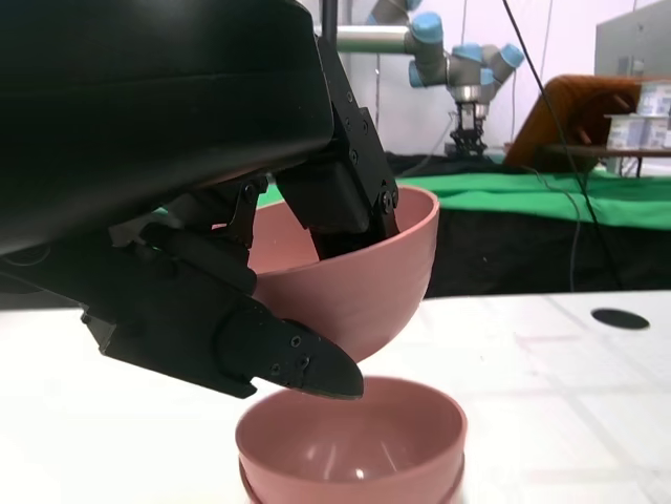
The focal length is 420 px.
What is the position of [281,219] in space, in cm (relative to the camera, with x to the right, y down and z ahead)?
(-3.0, -1.6, 20.8)

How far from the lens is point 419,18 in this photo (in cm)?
101.1

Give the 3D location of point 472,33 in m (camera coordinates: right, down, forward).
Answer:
(0.570, -0.950, 1.788)

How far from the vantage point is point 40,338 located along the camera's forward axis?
1.400 feet

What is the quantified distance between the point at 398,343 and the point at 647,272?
602 millimetres

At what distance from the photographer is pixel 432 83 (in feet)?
3.672

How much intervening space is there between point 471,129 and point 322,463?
1.087 meters

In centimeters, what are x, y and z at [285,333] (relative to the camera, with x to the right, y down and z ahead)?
(-1.4, 2.1, 10.9)

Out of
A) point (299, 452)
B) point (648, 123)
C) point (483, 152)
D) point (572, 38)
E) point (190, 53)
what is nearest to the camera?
point (190, 53)

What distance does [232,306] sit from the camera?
0.324 feet

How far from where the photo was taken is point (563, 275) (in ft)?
2.515

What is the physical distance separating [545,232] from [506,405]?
49.9 centimetres

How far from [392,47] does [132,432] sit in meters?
1.047

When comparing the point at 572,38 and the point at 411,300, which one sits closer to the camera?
the point at 411,300

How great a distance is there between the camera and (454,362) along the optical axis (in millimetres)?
406

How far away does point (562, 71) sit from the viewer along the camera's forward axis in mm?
1827

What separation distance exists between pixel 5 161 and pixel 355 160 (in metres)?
0.085

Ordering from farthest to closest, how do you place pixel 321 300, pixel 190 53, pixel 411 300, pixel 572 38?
pixel 572 38 → pixel 411 300 → pixel 321 300 → pixel 190 53

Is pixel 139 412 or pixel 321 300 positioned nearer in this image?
pixel 321 300

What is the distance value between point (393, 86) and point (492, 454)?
69.98 inches

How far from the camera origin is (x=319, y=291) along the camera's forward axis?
0.122 meters

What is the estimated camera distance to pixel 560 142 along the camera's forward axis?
954 millimetres

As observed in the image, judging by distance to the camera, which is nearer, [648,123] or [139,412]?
[139,412]
